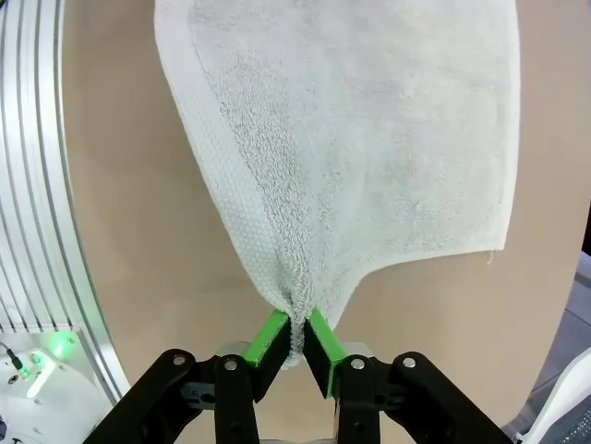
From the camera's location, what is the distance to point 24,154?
30.4 centimetres

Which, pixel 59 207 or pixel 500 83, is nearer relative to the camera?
pixel 500 83

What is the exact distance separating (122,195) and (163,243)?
0.049 metres

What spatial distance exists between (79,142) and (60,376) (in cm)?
36.6

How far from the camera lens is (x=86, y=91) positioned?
19.3cm

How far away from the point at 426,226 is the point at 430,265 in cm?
5.2

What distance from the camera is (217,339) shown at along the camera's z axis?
27.6 cm

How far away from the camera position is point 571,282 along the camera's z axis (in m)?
0.376

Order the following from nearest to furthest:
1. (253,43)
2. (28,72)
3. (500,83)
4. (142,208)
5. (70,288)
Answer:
1. (253,43)
2. (142,208)
3. (500,83)
4. (28,72)
5. (70,288)

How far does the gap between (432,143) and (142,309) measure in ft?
0.895

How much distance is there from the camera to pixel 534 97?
26.7 cm

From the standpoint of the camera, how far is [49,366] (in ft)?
1.186

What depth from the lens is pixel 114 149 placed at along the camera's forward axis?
21.1cm

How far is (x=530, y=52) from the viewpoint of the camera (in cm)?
25.1

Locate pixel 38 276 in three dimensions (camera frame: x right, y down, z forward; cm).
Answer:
(-34.8, 6.3, 35.2)

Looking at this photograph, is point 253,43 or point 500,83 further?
point 500,83

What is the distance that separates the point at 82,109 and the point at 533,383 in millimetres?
725

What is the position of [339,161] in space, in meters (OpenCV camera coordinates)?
(0.029, -0.046, 0.223)

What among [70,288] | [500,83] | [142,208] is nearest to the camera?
[142,208]

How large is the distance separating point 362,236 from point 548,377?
3.503ft

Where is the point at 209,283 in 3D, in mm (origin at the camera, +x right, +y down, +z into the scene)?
(-70, 43, 258)

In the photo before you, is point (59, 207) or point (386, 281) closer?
point (386, 281)

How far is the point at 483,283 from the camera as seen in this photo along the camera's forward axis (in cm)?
32.2
